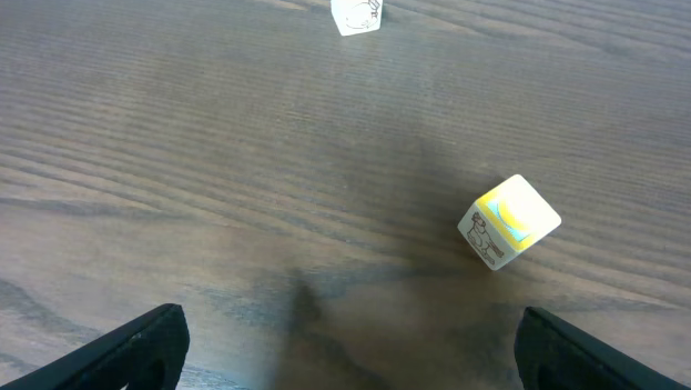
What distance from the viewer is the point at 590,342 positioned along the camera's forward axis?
7.1cm

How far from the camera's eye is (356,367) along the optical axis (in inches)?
6.43

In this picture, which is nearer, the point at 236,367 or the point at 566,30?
the point at 236,367

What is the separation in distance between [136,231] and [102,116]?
0.088 metres

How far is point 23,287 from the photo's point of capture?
7.04 inches

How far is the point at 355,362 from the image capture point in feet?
0.539

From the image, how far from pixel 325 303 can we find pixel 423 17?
0.222 m

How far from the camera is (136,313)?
17.3 cm

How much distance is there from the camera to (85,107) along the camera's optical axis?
230 millimetres

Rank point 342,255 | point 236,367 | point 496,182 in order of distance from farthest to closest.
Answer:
point 496,182, point 342,255, point 236,367

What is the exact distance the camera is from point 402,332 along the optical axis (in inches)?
6.70

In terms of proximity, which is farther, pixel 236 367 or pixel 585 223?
pixel 585 223

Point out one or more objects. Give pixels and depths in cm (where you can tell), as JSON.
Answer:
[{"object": "white block", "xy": [355, 13]}, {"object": "yellow block", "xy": [509, 222], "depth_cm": 16.1}]

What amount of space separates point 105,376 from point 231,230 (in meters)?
0.129

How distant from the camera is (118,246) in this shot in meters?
0.189

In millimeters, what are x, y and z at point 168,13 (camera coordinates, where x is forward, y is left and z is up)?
(272, 134, 137)

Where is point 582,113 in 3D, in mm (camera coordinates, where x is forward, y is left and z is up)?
(231, -154, 53)

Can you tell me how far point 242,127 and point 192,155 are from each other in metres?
0.034
